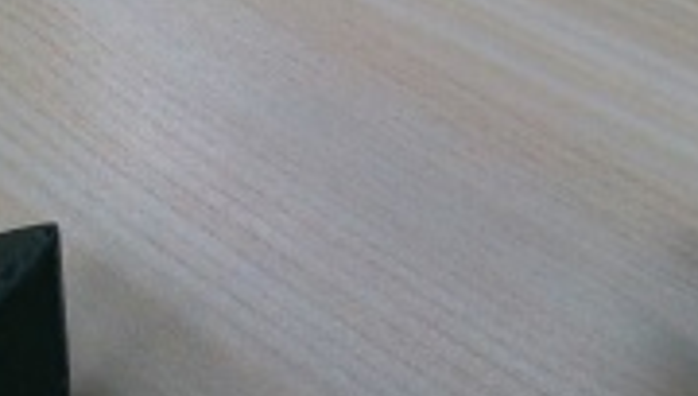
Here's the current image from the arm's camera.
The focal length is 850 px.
How far is the spot at pixel x=95, y=394 from me, looking through this camera? [mm]

It's roughly 104 mm from the lens.

Estimate how far the spot at pixel x=153, y=335 lies from the spot at pixel x=95, y=394 in the physical scene. [mm]

Estimated: 10 mm.

The spot at pixel x=595, y=331 is how far from the camera? [mm]

About 110 mm.

200 mm — is the spot at pixel x=153, y=335 closer than that to the camera? (Y/N)

Y

Estimate the camera's range to the spot at pixel x=67, y=254. [mm]

Roughly 112 mm.

Tell me how far into the scene the spot at pixel x=226, y=157 sits, measured from the camera. [mm]

I'd say 121 mm.

how far is the spot at pixel x=67, y=254 from the spot at pixel x=226, y=157 in real life
[mm]

roughly 26 mm

Does the spot at pixel x=381, y=386 fall at a range of less than 300 mm from the camera? (Y/N)

Y

